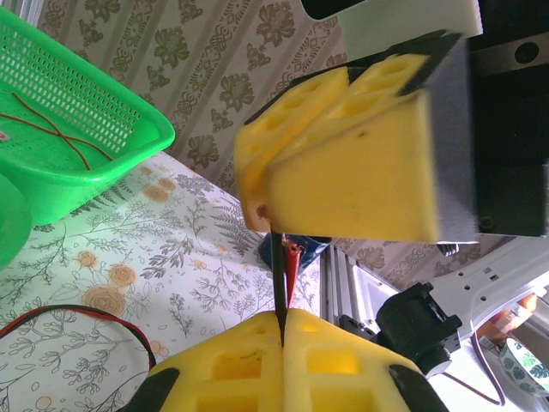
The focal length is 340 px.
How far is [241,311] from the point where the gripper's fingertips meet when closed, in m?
0.340

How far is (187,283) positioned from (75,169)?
214 millimetres

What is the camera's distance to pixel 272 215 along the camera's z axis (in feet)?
0.226

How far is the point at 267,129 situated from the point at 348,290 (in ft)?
1.864

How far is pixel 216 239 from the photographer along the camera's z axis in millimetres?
504

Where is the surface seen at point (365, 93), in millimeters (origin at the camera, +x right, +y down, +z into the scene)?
(22, -27, 81)

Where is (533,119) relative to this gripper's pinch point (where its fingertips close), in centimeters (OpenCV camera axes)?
(7.6, -6.1, 0.7)

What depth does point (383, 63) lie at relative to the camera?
0.096m

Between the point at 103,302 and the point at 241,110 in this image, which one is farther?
the point at 241,110

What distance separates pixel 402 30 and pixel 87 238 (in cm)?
36.8

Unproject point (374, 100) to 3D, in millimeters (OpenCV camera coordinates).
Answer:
(22, -24, 75)

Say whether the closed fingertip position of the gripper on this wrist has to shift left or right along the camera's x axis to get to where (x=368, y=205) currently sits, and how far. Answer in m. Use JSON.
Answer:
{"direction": "right", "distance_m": 0.017}

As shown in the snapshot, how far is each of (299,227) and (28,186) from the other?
11.64 inches

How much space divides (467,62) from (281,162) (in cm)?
5.8

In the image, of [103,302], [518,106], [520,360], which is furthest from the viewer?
[520,360]

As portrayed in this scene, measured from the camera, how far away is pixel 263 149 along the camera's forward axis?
79 mm

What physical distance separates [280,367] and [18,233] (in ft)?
0.750

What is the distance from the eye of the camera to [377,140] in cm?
6.6

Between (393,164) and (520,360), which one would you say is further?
(520,360)

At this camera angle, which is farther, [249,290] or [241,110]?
[241,110]

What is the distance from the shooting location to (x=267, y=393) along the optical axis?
56 mm

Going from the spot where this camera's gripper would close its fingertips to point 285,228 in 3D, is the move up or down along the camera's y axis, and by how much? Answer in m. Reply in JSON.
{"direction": "up", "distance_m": 0.030}

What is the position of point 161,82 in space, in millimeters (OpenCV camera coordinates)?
(-219, -233, 628)

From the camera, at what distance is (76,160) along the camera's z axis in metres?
0.448

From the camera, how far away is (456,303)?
0.368 meters

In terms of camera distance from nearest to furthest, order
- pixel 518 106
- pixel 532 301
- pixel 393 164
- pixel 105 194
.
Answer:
pixel 393 164 < pixel 518 106 < pixel 105 194 < pixel 532 301

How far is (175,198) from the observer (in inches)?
20.57
